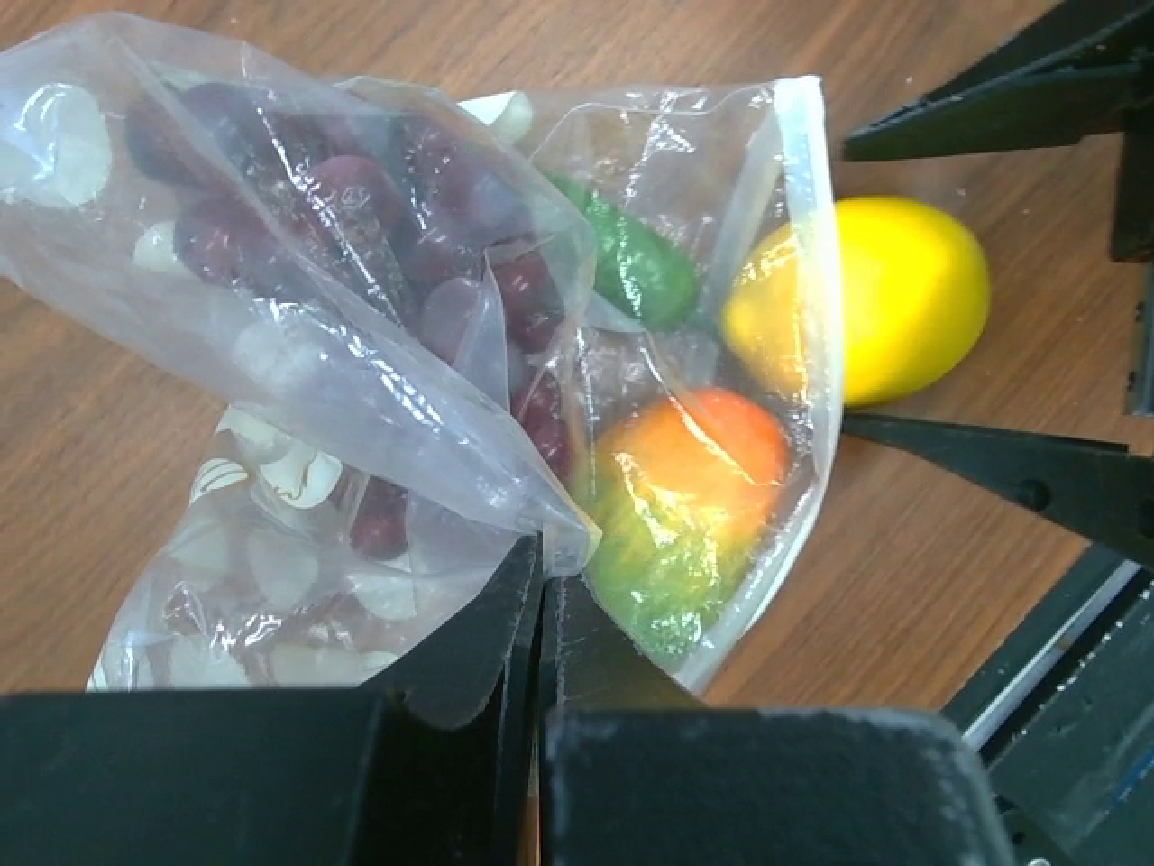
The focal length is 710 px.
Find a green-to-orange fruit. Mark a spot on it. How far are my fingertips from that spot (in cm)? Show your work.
Where the fingertips would meet: at (549, 555), depth ≈ 14.8 cm
Green-to-orange fruit: at (682, 488), depth ≈ 20.2 cm
Ahead = object depth - fingertip depth = 20.2 - 14.8 = 5.4 cm
Right of the fingertips ≈ 3.5 cm
Down from the fingertips ≈ -1.0 cm
Straight-line distance = √(ahead² + right² + down²) = √(5.4² + 3.5² + (-1.0)²) = 6.5 cm
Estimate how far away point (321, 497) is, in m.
0.199
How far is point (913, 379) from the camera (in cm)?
21.8
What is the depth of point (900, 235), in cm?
20.5
